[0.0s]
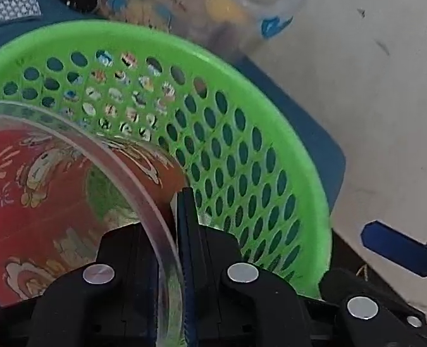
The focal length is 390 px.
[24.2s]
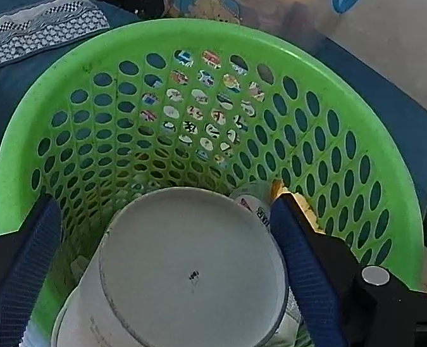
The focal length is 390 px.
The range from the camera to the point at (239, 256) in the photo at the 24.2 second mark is 95 millimetres.
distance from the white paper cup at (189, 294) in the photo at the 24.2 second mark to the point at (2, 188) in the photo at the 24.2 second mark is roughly 135 millimetres
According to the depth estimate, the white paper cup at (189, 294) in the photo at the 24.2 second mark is 86 millimetres from the camera.
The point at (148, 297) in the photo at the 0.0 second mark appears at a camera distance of 82 millimetres.
